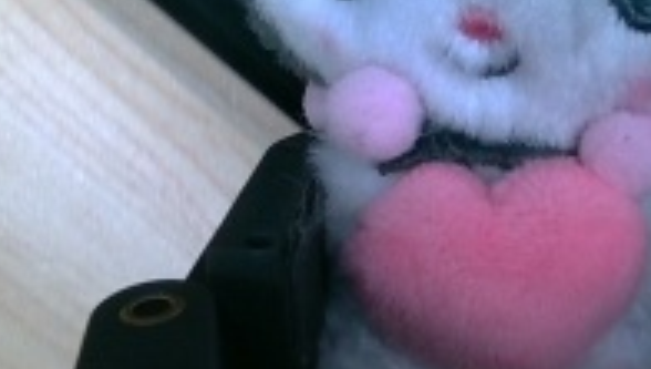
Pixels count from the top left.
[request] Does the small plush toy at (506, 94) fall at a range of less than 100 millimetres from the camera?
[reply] yep
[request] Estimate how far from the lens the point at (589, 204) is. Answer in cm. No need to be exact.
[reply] 6 centimetres
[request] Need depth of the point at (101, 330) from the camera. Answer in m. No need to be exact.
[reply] 0.07 metres
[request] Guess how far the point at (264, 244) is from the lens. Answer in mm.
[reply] 73 millimetres
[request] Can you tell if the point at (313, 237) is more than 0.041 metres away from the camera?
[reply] yep
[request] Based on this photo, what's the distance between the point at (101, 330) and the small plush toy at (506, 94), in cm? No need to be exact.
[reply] 4 centimetres
